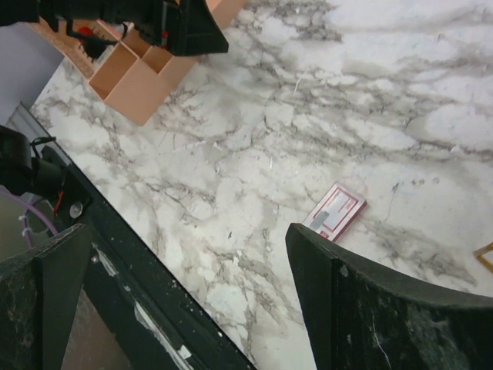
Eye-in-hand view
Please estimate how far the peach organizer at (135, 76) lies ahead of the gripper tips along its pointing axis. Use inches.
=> 14.2 inches
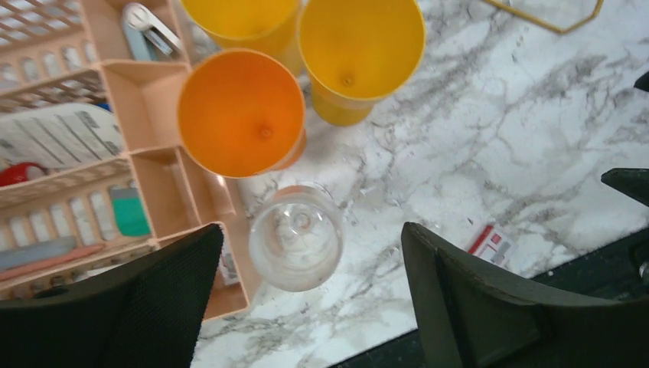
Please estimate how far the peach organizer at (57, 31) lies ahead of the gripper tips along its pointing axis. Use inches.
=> 10.7 inches
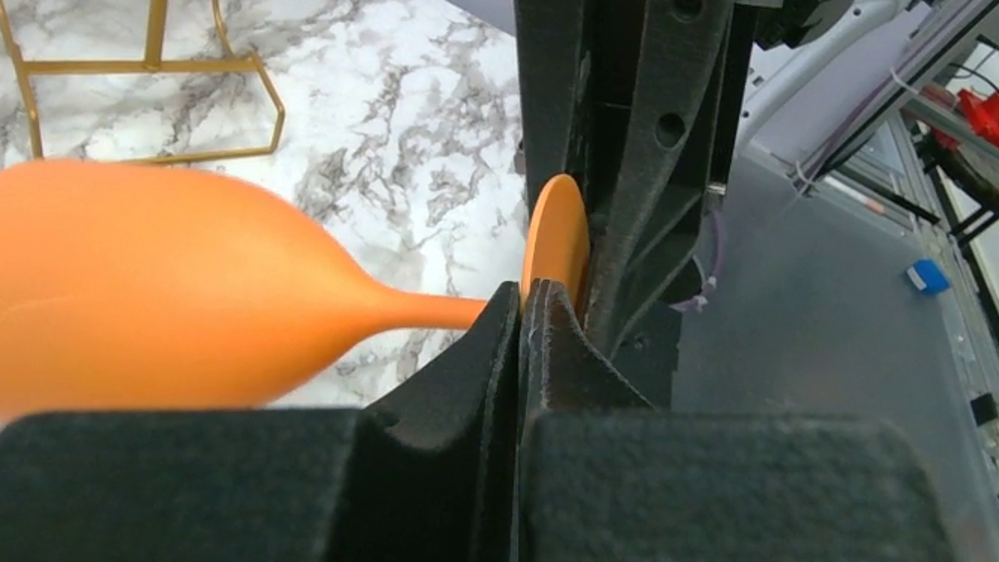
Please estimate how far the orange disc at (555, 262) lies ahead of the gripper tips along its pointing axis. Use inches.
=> 0.6 inches
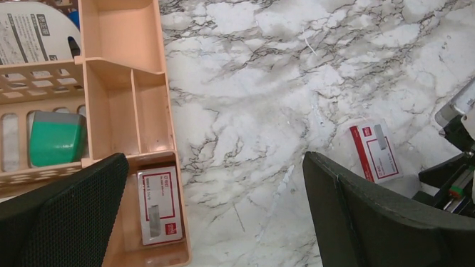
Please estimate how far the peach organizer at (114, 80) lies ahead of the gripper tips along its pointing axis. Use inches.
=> 5.2 inches
